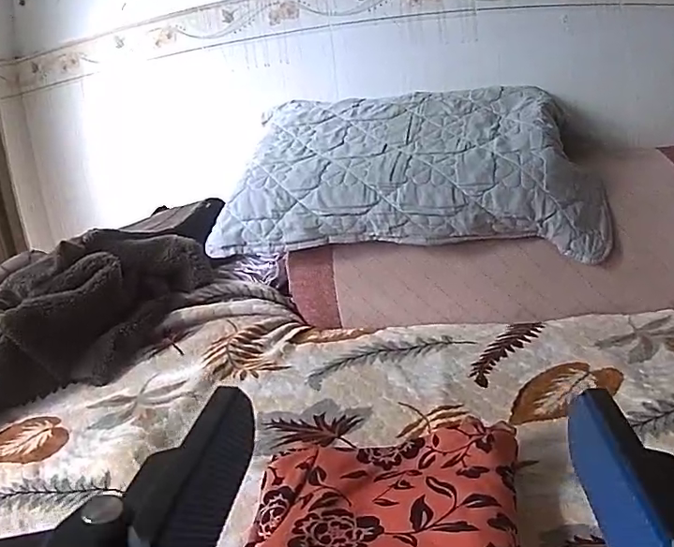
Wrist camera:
1. Pick the nearer of the spot at pixel [553, 543] and the spot at pixel [254, 397].
the spot at pixel [553, 543]
2. What's the spatial distance between the grey quilted pillow at [415, 170] and the brown fleece garment at [78, 311]? No need to be exact.
0.59 metres
3. I'm trying to figure out if the brown fleece garment at [78, 311] or the spot at pixel [84, 445] is closer to the camera. Which?
the spot at pixel [84, 445]
